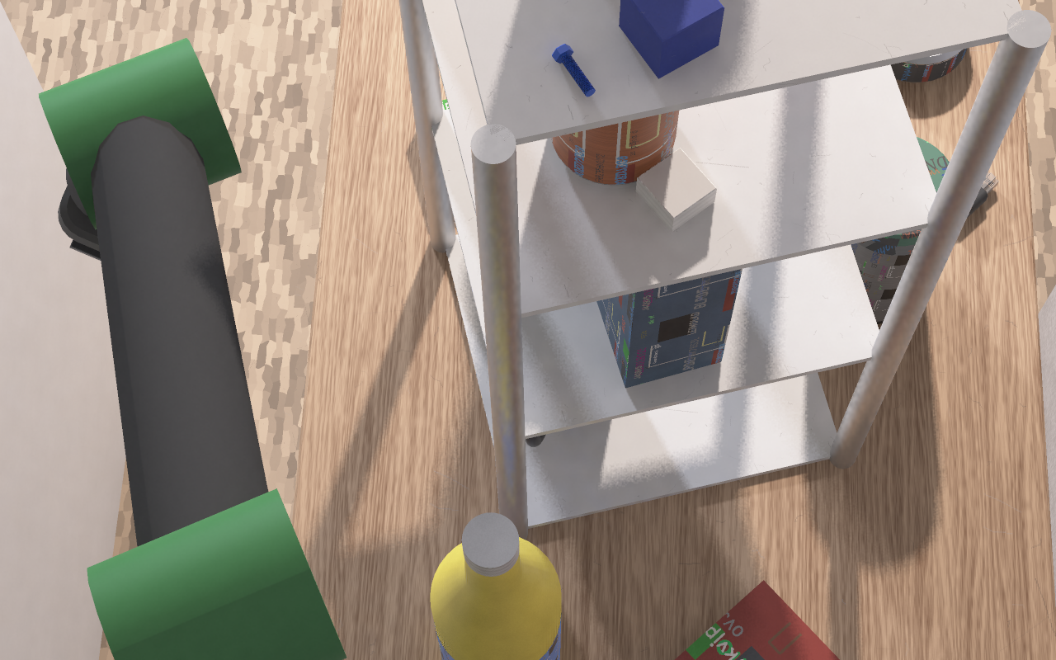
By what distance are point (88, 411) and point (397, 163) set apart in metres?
0.71

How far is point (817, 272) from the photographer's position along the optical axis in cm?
118.2

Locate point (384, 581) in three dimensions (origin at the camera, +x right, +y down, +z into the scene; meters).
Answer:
(-0.097, 0.171, 1.306)

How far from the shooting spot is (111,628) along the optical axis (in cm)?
73.6

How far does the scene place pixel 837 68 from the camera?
81.3cm

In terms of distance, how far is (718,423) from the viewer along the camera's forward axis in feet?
4.40

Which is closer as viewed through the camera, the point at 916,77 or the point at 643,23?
the point at 643,23

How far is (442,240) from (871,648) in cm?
41.3

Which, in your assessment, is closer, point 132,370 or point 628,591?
point 132,370

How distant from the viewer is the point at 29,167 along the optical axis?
175.3cm

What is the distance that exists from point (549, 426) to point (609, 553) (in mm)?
197

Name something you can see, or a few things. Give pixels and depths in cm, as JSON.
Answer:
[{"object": "bolt", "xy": [572, 68], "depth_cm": 80.7}, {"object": "bottle", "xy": [497, 596], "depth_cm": 105.1}]

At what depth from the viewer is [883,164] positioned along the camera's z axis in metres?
1.00

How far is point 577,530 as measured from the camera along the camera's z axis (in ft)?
4.33

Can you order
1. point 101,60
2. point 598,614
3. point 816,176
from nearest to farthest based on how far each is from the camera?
point 816,176
point 598,614
point 101,60

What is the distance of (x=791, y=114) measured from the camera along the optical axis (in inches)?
39.95

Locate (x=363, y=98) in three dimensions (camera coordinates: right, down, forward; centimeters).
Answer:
(-12.4, -17.5, 145.0)

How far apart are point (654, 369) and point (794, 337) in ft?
0.30
